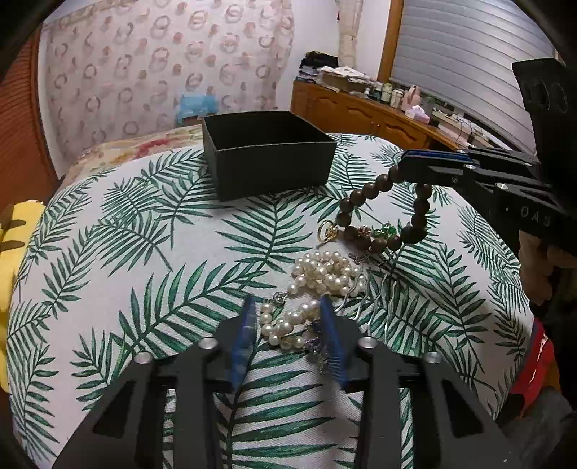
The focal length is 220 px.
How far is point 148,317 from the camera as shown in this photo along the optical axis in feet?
0.404

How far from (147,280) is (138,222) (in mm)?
74

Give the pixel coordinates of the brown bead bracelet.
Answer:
(382, 213)

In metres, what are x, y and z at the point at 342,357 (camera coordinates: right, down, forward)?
(0.020, 0.041, 0.072)

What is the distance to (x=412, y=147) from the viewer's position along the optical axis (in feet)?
3.638

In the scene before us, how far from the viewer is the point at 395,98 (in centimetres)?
129.2

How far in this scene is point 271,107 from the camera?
1911mm

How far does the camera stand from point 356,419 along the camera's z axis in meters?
0.097

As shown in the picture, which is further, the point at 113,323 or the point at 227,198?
the point at 227,198

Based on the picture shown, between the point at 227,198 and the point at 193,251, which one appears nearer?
the point at 193,251

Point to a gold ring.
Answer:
[327,231]

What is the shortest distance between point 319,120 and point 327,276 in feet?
6.498

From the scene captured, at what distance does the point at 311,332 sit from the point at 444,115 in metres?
1.804

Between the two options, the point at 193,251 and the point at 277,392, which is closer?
the point at 277,392

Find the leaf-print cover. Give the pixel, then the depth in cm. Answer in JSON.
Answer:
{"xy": [152, 260], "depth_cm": 15.5}

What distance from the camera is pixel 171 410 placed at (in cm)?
8.7

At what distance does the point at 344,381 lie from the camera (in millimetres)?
62

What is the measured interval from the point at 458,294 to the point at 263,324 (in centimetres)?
18.6

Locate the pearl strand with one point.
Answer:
[317,278]

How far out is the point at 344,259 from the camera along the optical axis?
0.167m

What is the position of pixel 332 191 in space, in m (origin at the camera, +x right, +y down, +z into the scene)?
(0.050, -0.062, 0.246)
